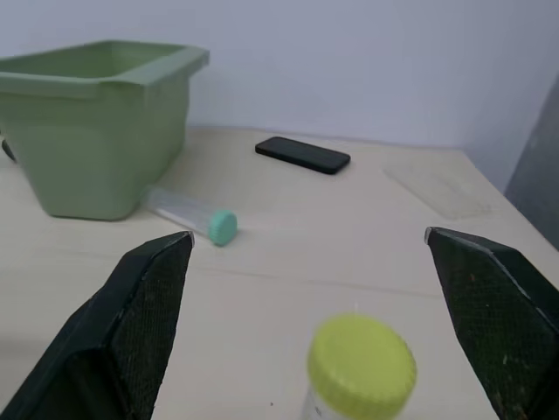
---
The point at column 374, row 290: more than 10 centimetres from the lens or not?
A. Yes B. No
A
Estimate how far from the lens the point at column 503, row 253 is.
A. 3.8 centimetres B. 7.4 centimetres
B
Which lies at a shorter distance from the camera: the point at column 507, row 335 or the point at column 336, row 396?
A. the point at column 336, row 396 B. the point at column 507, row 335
B
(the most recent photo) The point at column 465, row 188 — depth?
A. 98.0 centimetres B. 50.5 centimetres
B
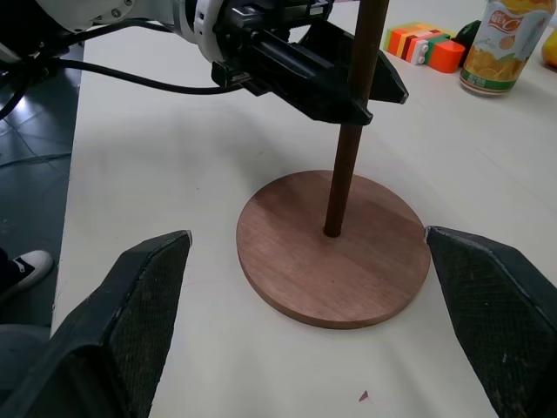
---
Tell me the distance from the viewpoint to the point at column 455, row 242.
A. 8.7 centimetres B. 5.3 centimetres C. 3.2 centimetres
A
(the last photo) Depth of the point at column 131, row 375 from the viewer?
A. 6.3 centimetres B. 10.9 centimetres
A
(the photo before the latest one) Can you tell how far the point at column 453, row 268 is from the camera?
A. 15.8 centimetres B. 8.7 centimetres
B
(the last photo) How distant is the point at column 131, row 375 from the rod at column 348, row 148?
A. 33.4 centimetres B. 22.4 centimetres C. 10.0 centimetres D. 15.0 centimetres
D
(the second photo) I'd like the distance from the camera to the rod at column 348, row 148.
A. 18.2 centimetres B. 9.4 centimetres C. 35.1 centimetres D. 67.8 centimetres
A
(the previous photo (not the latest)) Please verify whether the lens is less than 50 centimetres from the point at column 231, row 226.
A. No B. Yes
B
